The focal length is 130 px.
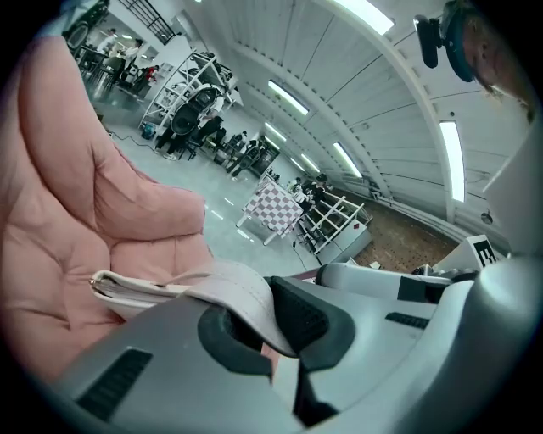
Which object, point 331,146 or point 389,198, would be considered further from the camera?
point 331,146

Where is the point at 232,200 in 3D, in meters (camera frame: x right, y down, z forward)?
(-0.797, -0.268, 2.622)

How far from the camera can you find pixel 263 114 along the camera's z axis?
13.753 ft

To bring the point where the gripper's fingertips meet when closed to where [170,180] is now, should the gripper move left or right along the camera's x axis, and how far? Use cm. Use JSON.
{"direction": "left", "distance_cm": 144.1}

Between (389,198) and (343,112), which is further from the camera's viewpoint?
(389,198)

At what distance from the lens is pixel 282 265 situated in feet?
6.335

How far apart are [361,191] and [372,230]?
165.9 cm

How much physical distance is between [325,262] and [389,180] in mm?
2971

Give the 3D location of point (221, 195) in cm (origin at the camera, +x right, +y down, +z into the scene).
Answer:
(-96.6, -35.2, 242.9)

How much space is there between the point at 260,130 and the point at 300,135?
5.104 feet

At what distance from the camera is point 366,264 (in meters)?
2.851

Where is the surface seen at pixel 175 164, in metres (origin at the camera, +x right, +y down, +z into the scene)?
(-1.746, -0.884, 1.953)

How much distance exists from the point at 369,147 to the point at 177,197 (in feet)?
12.584

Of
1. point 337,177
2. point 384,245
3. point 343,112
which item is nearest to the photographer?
point 343,112

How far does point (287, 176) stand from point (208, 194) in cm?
342.9

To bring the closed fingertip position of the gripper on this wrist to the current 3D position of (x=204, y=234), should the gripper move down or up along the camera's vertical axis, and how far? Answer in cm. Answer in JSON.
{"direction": "down", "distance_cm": 17.5}

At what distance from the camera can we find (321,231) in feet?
13.457

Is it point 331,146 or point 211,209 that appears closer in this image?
point 211,209

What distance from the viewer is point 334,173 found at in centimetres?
492.6

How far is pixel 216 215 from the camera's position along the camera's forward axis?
174.4cm

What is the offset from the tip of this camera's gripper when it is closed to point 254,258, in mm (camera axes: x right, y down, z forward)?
(-223, 516, 1461)

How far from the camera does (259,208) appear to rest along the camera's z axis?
1747mm

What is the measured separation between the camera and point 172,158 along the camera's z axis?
2.016 metres

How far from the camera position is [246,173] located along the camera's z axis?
4860 mm

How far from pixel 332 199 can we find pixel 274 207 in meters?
4.033

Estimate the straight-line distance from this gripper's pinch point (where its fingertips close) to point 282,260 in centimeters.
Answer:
209.7

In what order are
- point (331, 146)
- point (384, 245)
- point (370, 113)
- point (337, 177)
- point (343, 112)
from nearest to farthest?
point (370, 113) < point (343, 112) < point (384, 245) < point (331, 146) < point (337, 177)
